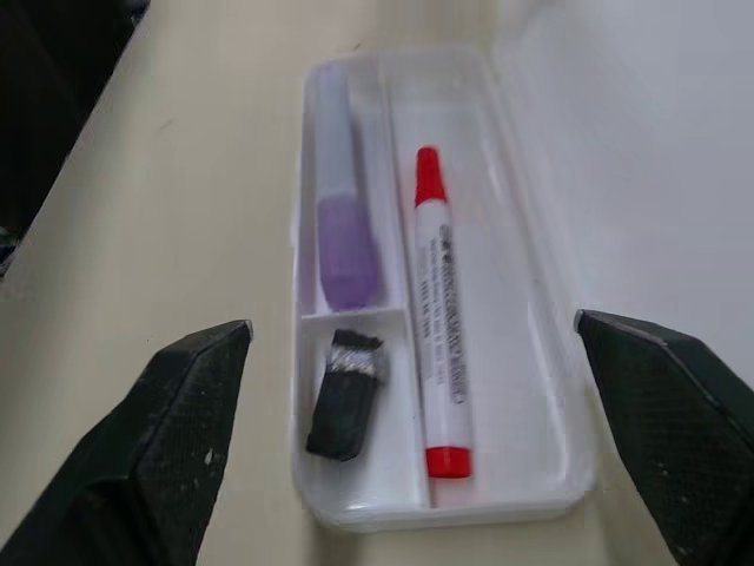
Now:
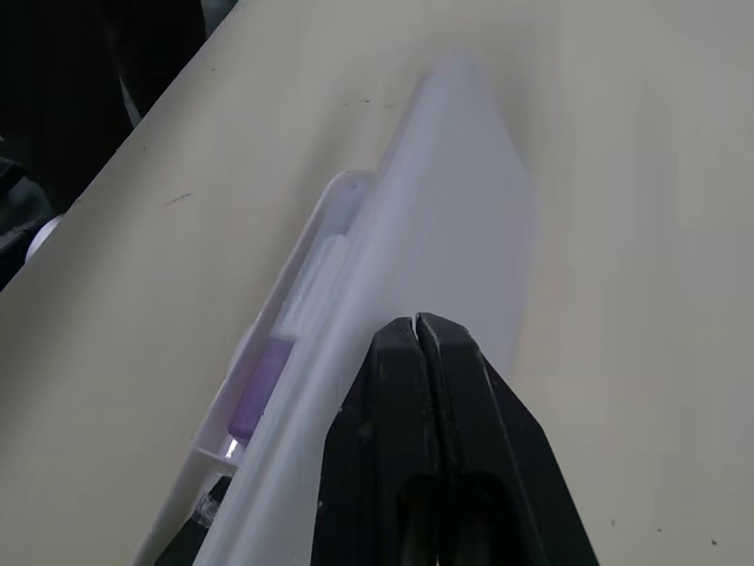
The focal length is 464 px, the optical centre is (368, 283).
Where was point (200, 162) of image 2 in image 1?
[156, 106]
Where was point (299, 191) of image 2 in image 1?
[253, 102]
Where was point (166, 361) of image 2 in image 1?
[172, 265]
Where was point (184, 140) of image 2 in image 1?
[135, 95]
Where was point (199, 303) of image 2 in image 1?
[189, 213]
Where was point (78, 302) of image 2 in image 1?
[77, 246]
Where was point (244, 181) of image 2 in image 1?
[200, 109]
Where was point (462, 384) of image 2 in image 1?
on the gripper
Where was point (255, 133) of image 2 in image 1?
[198, 71]
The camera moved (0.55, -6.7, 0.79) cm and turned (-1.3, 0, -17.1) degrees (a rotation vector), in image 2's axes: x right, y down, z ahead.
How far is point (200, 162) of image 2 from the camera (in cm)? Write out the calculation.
Same point in image 1: (156, 106)
Lens distortion: small
With the camera's turn undone = (156, 106) rotated by (1.3, 0, 17.1) degrees = (217, 39)
Parallax in y = 39 - 162 = -123 px
Pixels from centre = 39 - 283 = -244 px
Depth = (focal length * move down - pixels from centre * move ahead) / parallax = (464 * (-6.7) - (-244) * 0.79) / (-123) = (-3108.8 - (-192.76)) / (-123) = -2916.04 / (-123) = 23.7 cm
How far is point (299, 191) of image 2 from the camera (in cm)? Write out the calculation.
Same point in image 1: (253, 102)
Lens distortion: small
With the camera's turn undone = (253, 102) rotated by (1.3, 0, 17.1) degrees = (312, 64)
Parallax in y = 64 - 191 = -127 px
Pixels from centre = 64 - 283 = -219 px
Depth = (focal length * move down - pixels from centre * move ahead) / parallax = (464 * (-6.7) - (-219) * 0.79) / (-127) = (-3108.8 - (-173.01)) / (-127) = -2935.79 / (-127) = 23.1 cm
